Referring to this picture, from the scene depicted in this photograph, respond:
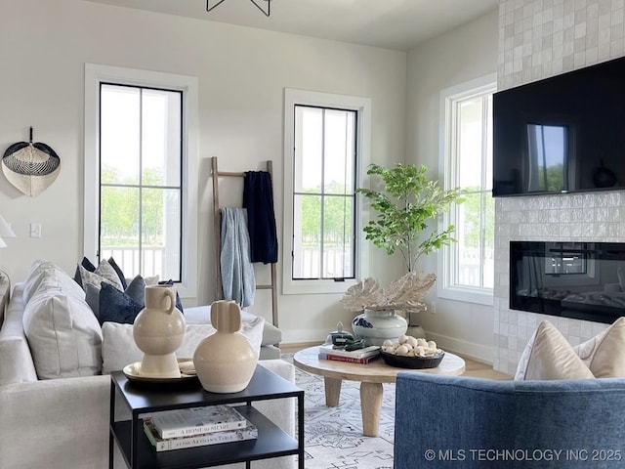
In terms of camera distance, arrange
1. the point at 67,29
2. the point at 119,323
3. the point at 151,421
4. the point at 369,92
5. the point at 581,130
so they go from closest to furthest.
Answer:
the point at 151,421, the point at 119,323, the point at 581,130, the point at 67,29, the point at 369,92

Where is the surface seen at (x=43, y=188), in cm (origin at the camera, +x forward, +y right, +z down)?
(482, -217, -37)

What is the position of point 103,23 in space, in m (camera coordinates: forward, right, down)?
(5.03, -1.76, -1.77)

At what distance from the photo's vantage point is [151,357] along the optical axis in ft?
5.77

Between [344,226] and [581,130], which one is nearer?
[581,130]

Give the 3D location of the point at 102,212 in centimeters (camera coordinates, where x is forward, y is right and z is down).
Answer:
(517, -182, -19)

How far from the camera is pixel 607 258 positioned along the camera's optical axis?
12.5 feet

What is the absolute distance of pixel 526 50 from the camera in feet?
14.5

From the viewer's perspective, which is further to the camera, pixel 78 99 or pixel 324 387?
pixel 78 99

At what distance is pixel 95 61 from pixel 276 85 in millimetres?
1638

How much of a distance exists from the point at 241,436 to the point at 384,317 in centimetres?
173

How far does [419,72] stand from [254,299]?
9.35 ft

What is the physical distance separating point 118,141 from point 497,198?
3249 mm

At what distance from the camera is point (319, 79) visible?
5883mm

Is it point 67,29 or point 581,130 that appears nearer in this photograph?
point 581,130

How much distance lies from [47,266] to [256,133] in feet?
8.64

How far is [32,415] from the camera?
1786 mm

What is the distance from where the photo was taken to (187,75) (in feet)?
17.5

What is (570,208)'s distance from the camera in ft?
13.3

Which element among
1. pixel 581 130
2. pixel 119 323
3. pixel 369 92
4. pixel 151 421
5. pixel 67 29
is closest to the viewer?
pixel 151 421

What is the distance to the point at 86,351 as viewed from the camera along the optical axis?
198 centimetres

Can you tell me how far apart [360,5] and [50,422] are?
4.28 m

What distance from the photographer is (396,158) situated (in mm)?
6285
